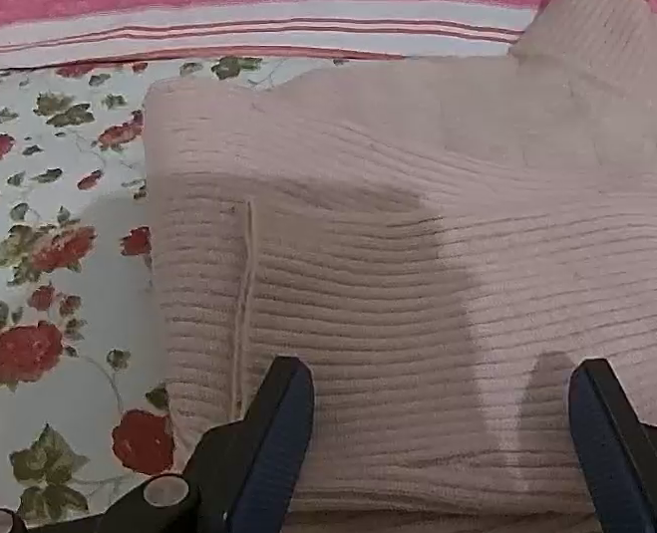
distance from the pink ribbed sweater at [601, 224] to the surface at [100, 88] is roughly 205 millimeters
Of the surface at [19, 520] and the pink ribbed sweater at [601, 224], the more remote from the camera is the pink ribbed sweater at [601, 224].
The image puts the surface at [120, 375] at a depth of 146 millimeters.
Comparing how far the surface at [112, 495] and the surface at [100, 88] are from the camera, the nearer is the surface at [112, 495].
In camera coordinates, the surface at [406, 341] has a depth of 128 millimeters.
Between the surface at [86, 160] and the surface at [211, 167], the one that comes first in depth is the surface at [211, 167].
